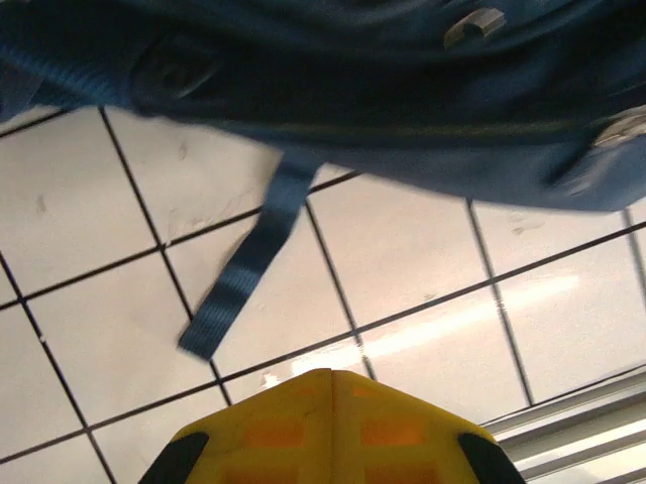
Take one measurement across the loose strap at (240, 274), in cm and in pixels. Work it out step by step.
True size ≈ 15.1 cm
Edges: (195, 355), (307, 159)
Size in pixels = √((307 − 195)² + (355 − 159)²) = 226 px
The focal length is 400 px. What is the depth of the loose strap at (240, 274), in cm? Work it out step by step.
Depth = focal length × true size / size in pixels = 400 × 15.1 / 226 = 26.7 cm
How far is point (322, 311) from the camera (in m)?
0.270
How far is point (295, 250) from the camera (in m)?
0.263
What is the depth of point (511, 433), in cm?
28.8
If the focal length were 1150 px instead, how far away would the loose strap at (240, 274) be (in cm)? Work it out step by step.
Depth = focal length × true size / size in pixels = 1150 × 15.1 / 226 = 76.8 cm
